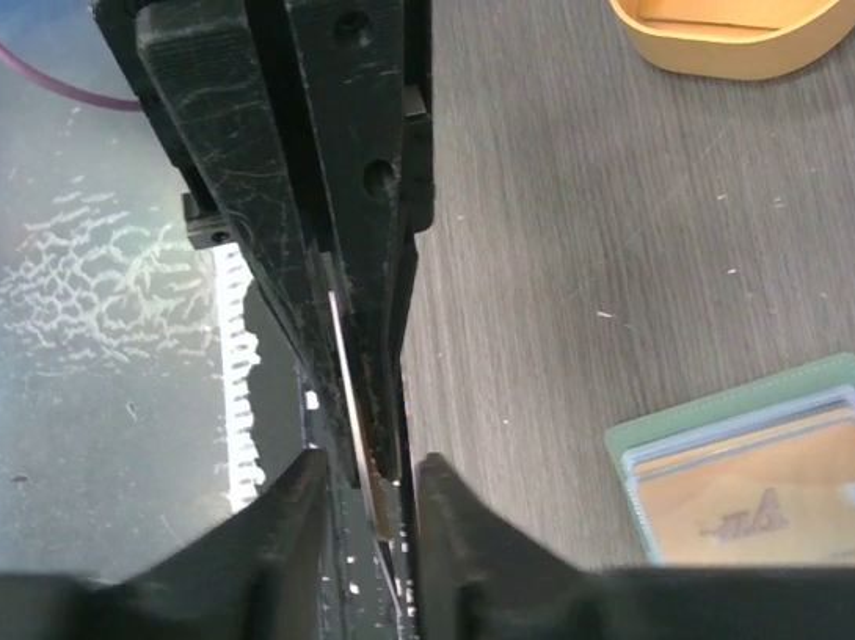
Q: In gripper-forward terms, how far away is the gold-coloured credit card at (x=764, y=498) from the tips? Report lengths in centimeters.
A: Roughly 5.4 centimeters
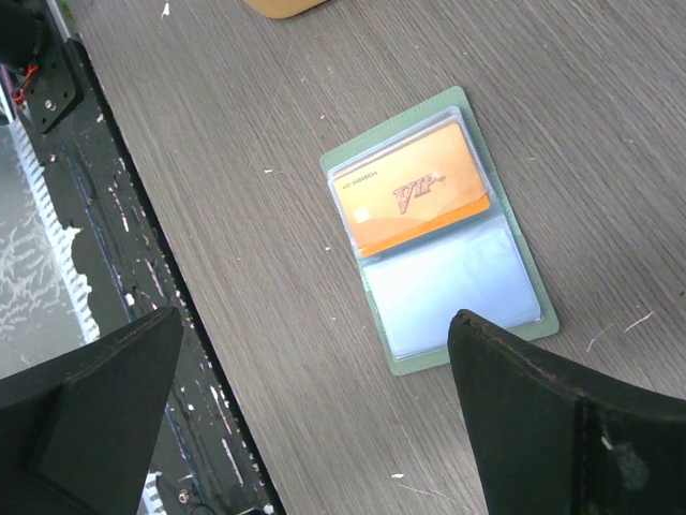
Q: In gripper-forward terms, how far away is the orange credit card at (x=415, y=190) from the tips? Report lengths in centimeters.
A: Roughly 13.2 centimeters
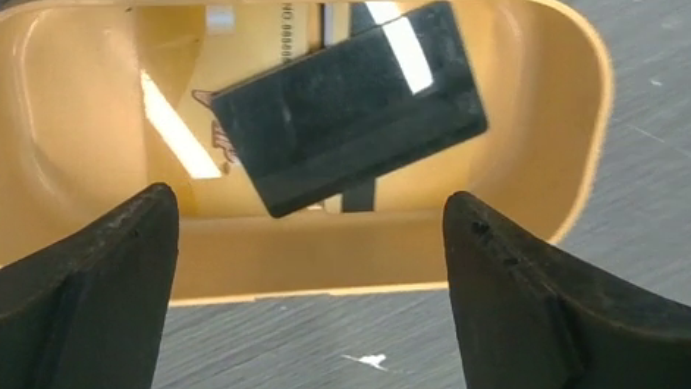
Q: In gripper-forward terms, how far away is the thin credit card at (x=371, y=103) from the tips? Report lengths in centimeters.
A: Roughly 6.1 centimeters
